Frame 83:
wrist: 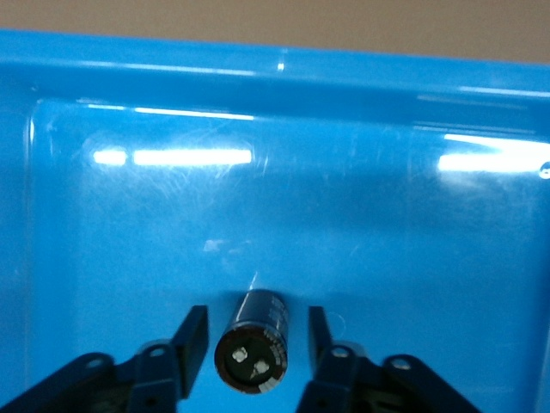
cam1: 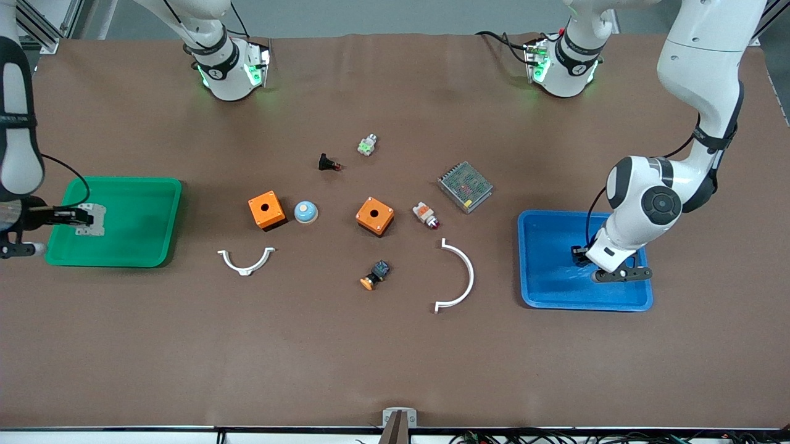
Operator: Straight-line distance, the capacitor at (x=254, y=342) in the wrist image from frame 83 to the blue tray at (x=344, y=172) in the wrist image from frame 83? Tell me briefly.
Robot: Just about 3.6 inches.
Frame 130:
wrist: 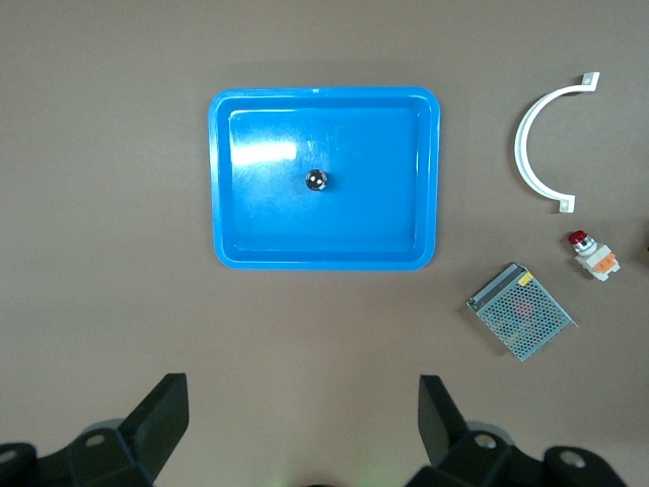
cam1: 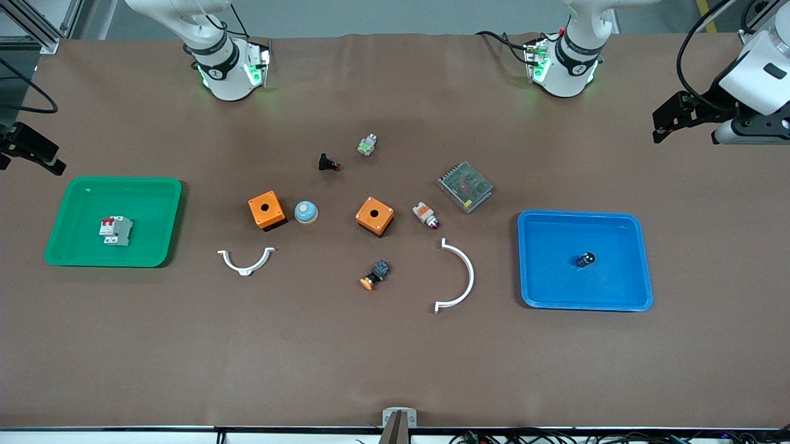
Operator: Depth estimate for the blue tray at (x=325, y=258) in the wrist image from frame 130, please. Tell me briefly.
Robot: Looks like 24.0 inches.
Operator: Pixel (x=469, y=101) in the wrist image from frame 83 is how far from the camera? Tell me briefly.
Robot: It's 5.6 inches away.
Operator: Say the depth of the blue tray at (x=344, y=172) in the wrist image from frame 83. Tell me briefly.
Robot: Looks like 6.7 inches.
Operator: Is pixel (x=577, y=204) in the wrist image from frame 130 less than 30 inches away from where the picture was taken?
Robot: yep
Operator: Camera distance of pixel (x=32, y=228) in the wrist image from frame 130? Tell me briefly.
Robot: 25.0 inches, roughly.
